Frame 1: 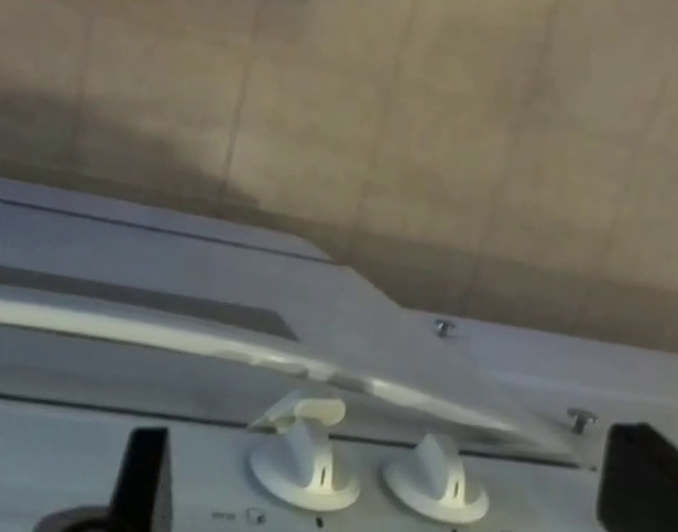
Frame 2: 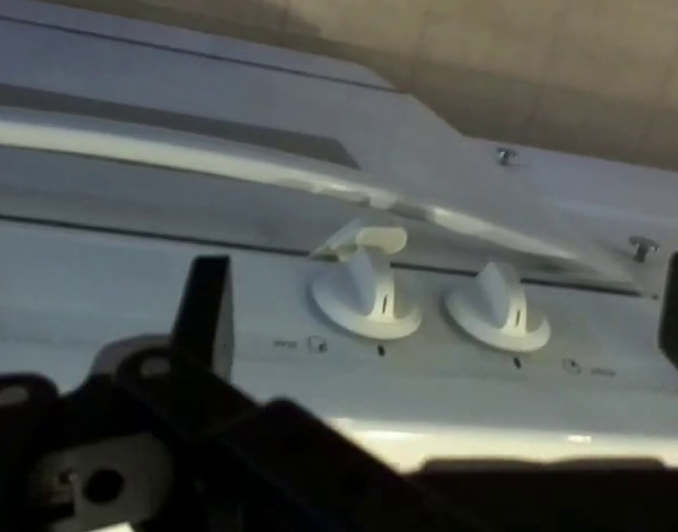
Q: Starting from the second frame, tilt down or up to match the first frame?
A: up
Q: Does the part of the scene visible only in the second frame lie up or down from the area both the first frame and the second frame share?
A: down
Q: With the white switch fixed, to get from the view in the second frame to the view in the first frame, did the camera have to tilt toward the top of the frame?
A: yes
